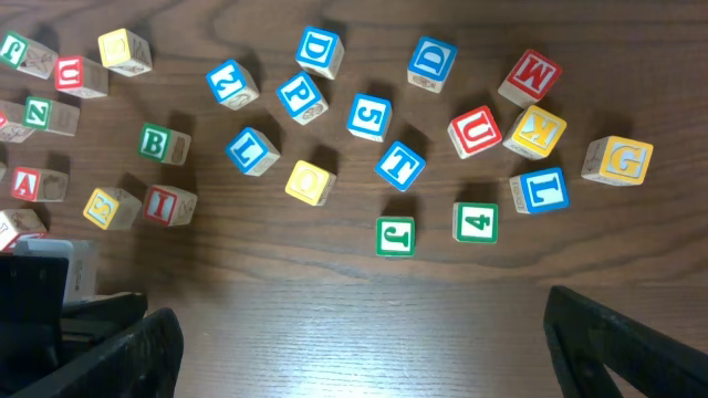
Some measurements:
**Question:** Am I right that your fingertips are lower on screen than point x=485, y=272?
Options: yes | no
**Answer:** yes

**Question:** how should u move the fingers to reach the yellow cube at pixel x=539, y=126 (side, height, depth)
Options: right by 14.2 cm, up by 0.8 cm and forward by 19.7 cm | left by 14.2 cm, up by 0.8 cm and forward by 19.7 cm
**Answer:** right by 14.2 cm, up by 0.8 cm and forward by 19.7 cm

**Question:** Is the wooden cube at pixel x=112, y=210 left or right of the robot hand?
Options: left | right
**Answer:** left

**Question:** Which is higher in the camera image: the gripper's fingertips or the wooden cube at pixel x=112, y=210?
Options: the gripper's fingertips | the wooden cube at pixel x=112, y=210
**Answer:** the wooden cube at pixel x=112, y=210

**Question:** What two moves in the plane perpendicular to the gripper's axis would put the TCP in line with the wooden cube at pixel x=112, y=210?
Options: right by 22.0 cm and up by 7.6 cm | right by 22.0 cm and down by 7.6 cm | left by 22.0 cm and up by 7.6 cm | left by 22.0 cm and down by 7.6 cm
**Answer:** left by 22.0 cm and down by 7.6 cm

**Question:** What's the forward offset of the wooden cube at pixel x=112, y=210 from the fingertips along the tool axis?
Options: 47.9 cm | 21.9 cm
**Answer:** 21.9 cm

